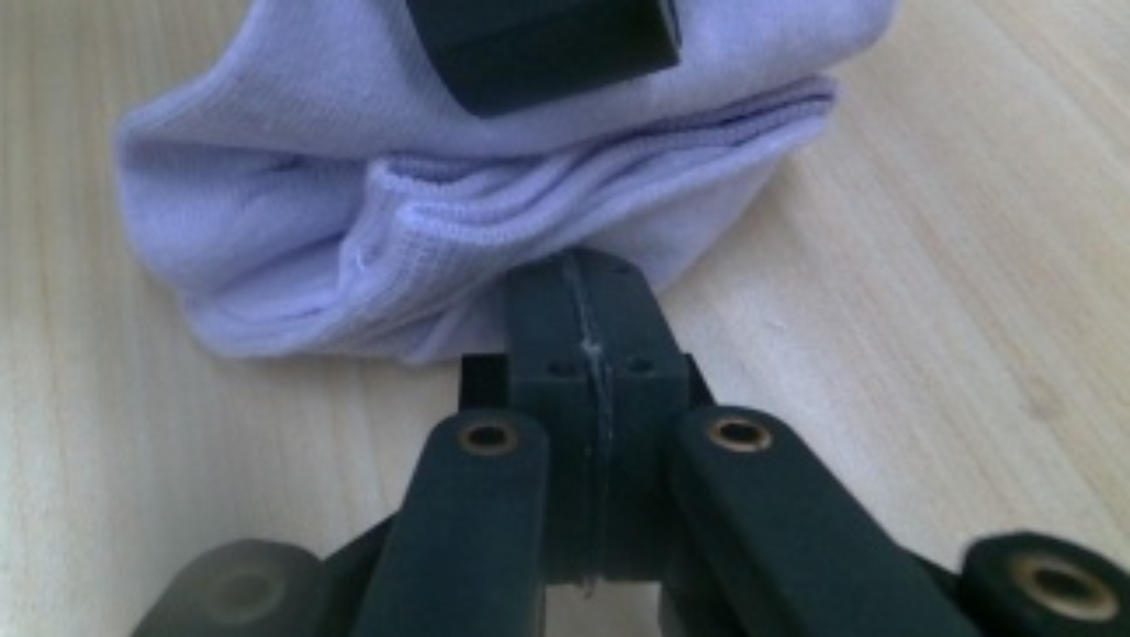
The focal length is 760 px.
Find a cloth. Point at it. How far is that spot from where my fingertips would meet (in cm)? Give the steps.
Where the fingertips would meet: at (558, 327), depth ≈ 11.2 cm
Cloth: at (337, 208), depth ≈ 10.4 cm
Ahead = object depth − fingertip depth = 10.4 − 11.2 = -0.8 cm
Right of the fingertips ≈ -3.1 cm
Down from the fingertips ≈ -1.7 cm
Total distance = √(ahead² + right² + down²) = √((-0.8)² + (-3.1)² + (-1.7)²) = 3.6 cm
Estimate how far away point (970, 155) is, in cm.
12.6
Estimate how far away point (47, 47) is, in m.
0.156
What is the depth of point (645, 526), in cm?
7.1
